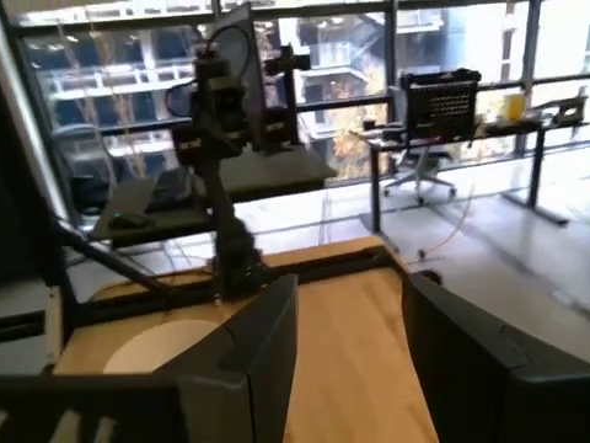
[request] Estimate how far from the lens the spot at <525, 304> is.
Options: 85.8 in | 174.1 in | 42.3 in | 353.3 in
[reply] 85.8 in
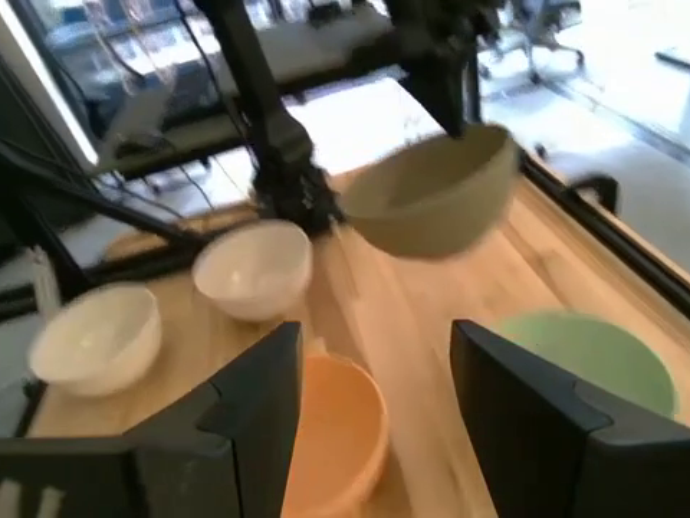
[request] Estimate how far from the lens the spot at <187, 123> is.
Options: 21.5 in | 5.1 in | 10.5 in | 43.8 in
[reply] 43.8 in
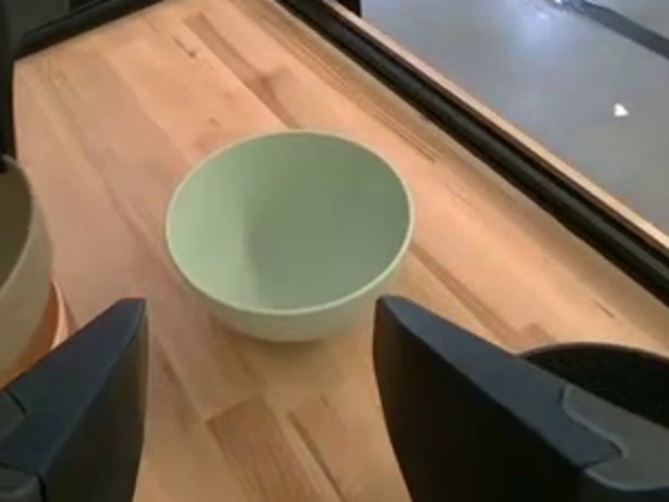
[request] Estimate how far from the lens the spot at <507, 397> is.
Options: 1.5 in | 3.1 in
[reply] 3.1 in
